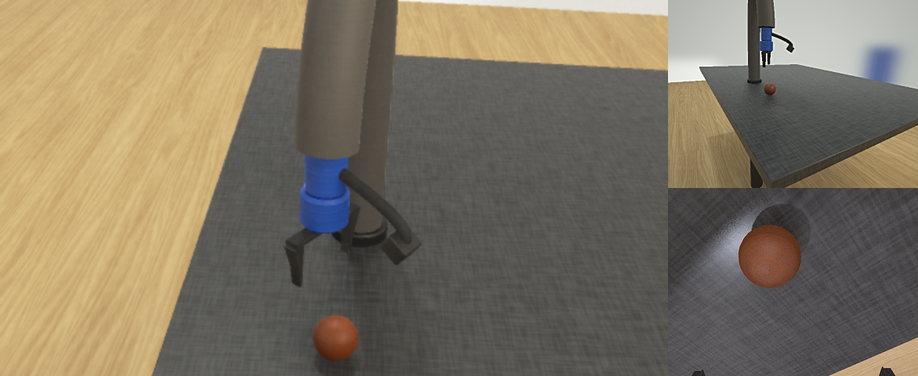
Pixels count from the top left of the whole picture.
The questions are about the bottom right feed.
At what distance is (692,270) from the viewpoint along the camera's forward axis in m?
0.238

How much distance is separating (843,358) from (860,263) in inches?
6.07

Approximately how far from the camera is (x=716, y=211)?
20.5 cm

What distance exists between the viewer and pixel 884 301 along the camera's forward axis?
0.852 feet

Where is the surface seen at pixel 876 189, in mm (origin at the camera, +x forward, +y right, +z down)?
(194, 75, -83)

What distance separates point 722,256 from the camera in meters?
0.229

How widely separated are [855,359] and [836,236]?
0.193 metres

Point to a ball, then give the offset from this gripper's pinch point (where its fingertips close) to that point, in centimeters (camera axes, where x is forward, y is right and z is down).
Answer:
(769,256), offset (6.2, -1.8, -6.7)

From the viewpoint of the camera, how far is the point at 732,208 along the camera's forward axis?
0.203m

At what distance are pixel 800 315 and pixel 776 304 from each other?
1.35 inches

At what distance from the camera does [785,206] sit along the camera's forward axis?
0.202 meters

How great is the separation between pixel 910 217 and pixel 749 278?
0.532 feet

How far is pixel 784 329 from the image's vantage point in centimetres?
28.5

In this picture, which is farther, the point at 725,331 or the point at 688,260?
the point at 725,331

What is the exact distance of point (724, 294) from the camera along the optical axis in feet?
0.838

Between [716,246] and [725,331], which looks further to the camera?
[725,331]

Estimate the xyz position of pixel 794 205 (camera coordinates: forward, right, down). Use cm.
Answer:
(20.1, 0.1, -7.1)

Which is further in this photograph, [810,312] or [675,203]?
[810,312]
